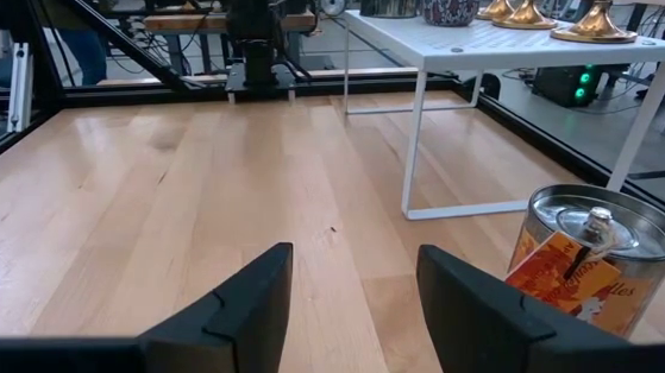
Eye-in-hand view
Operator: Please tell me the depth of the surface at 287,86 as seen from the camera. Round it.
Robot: 69 centimetres.
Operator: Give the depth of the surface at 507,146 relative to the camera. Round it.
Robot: 52 centimetres.
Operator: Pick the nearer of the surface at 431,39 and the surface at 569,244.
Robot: The surface at 569,244.
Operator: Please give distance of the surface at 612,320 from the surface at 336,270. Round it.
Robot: 18 centimetres.
